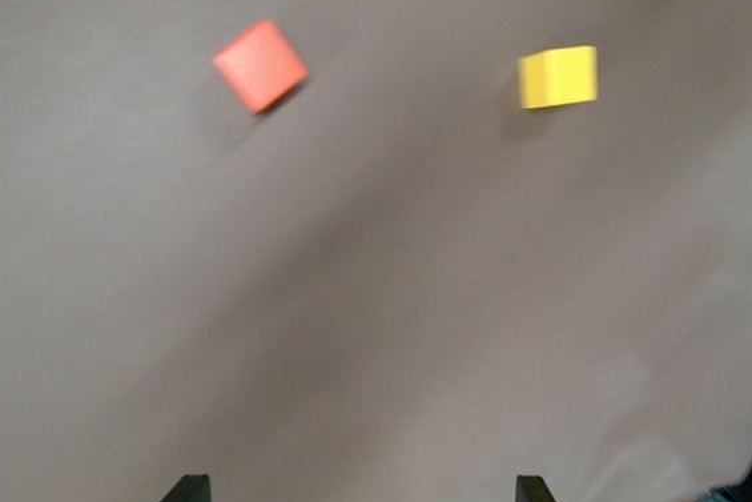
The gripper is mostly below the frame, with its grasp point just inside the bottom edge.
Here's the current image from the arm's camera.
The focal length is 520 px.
How much left-right adjustment before the fingers are lined up with the red block located at column 258, row 64? No need to be exact. Answer in a sentence.
=> That's 0.10 metres to the left.
Say the depth of the red block located at column 258, row 64. No need to be exact. Answer in a sentence.
=> It's 0.40 metres away.
How big a vertical shift, in the end effector's frame, aims the gripper at the red block located at column 258, row 64? No need to be exact. Tell me briefly.
=> Should be 0.22 metres up.
